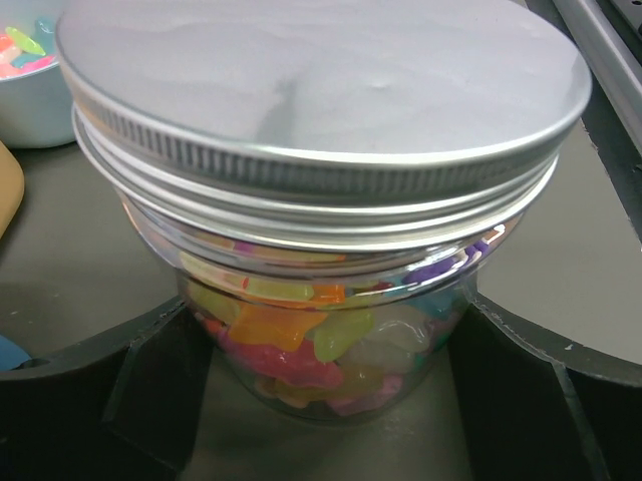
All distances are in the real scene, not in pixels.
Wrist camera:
dist the spot at 239,182 to the spot at 2,130	0.209 meters.
dist the spot at 80,455 to the metal lid @ 321,90	0.075 meters.
dist the spot at 534,341 to the spot at 326,427	0.070 meters.
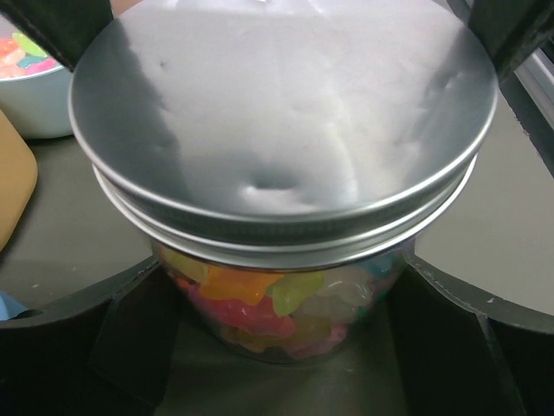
dist the spot at 41,103 to the flat metal lid @ 277,130	0.178 meters.
dist the candies @ 252,295 to the spot at 473,194	0.148 meters.
dist the spot at 417,127 to the spot at 517,229	0.143 meters.
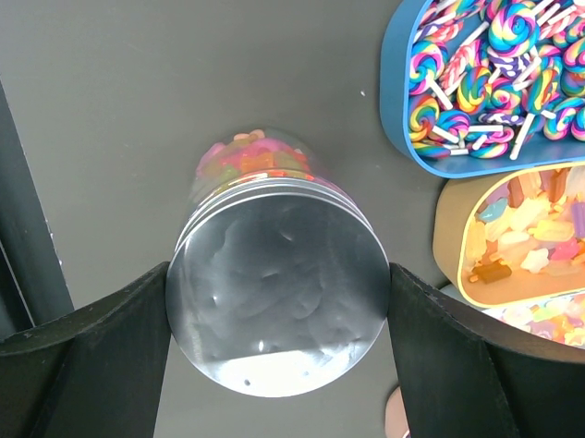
dist the spot at 257,124 to the silver lid @ 279,298	0.123 meters.
dist the spot at 120,426 to the spot at 578,316	0.372 meters.
dist the spot at 111,375 to the spot at 455,424	0.083 meters.
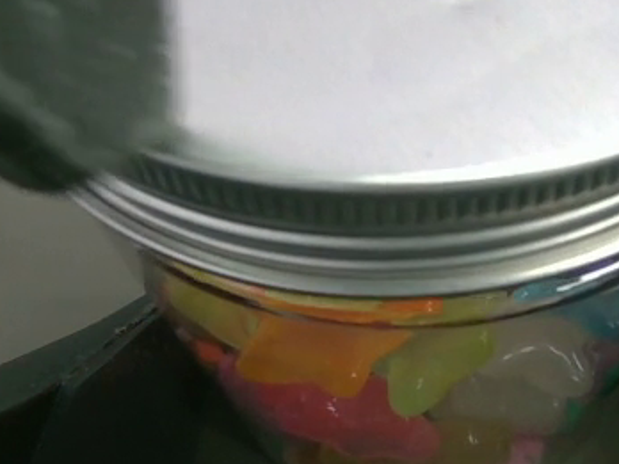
dist the silver screw lid @ 507,2 to the spot at 461,390	0.049 meters.
dist the spot at 136,342 to the candies @ 347,367	0.044 meters.
dist the spot at 198,432 to the spot at 356,166	0.106 meters.
